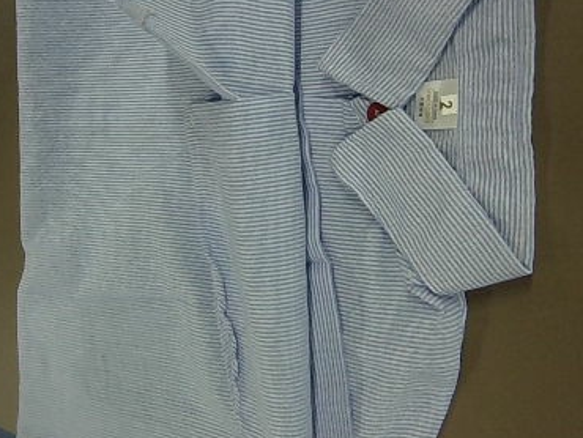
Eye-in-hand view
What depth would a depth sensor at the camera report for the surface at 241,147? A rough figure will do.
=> 0.42 meters
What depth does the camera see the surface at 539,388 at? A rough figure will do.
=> 0.36 meters
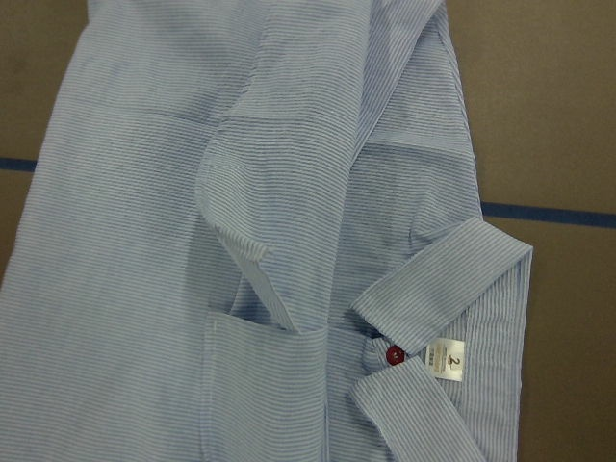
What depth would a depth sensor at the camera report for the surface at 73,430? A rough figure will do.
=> 0.30 meters
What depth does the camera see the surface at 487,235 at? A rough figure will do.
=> 0.29 meters
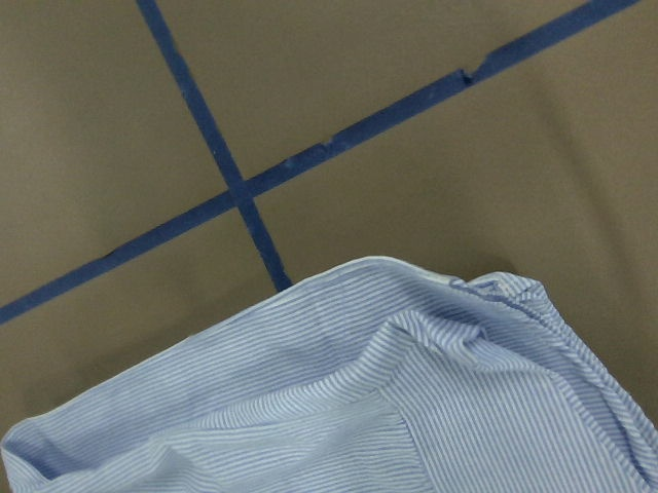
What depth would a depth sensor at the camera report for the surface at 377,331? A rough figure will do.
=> 0.21 meters
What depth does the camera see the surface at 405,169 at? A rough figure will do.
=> 0.23 meters
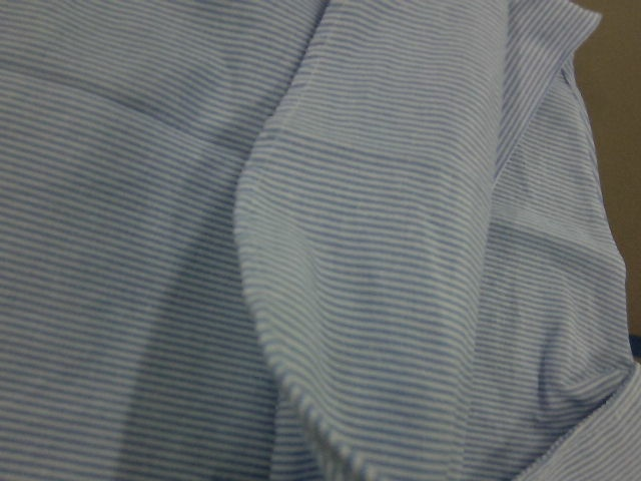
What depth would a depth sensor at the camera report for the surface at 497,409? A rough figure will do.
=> 0.18 meters
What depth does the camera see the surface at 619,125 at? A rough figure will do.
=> 0.24 meters
